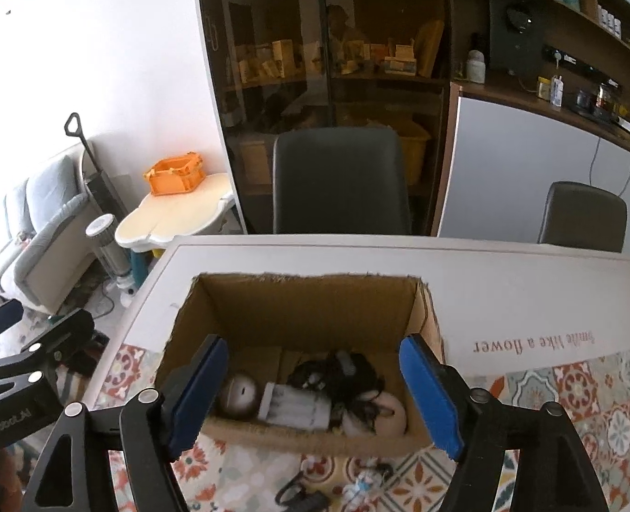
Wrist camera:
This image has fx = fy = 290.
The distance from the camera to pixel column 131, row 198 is 165.2 centimetres.
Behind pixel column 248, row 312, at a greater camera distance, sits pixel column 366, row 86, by 58.1 centimetres.
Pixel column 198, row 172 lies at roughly 137.9 centimetres from the camera.
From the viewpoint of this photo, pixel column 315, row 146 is 76.9 centimetres away.
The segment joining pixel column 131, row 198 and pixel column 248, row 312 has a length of 185.3 centimetres.
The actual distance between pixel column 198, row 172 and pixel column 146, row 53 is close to 77.9 centimetres.
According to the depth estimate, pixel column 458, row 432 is 6.1 centimetres from the camera.
